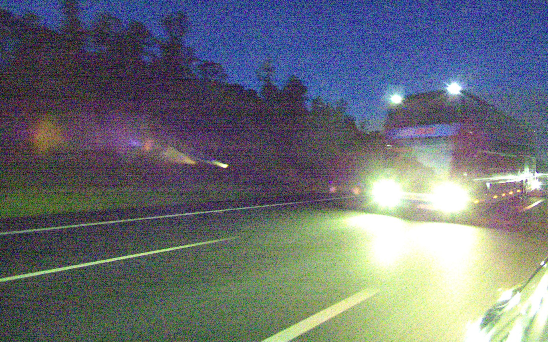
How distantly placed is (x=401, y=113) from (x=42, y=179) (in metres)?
15.7

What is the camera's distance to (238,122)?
2628 cm

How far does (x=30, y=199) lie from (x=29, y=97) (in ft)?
39.6

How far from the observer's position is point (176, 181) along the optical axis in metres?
16.5

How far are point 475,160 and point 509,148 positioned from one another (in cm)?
451

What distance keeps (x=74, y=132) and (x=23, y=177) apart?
15.5ft

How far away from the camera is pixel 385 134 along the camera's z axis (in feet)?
33.7

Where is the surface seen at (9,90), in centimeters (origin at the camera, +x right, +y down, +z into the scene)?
(-1639, -468, 1779)

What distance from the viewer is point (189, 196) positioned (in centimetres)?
1445

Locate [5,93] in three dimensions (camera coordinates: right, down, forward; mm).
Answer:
(-16639, -4491, 17801)

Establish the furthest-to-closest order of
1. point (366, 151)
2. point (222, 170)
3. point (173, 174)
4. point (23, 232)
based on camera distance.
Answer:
point (366, 151)
point (222, 170)
point (173, 174)
point (23, 232)

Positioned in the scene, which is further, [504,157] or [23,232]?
[504,157]

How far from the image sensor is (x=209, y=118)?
990 inches

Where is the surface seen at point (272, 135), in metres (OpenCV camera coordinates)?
(0.22, -3.15, 28.39)

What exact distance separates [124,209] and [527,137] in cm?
1929

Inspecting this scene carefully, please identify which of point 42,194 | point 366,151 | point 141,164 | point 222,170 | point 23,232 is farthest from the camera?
point 366,151

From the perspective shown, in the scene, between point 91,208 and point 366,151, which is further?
point 366,151

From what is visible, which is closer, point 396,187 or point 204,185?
point 396,187

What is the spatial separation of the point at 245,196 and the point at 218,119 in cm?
1093

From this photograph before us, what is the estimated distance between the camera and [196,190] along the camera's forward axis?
15.0m

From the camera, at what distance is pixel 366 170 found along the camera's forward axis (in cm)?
3006

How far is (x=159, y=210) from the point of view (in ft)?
34.5

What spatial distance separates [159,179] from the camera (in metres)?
16.5
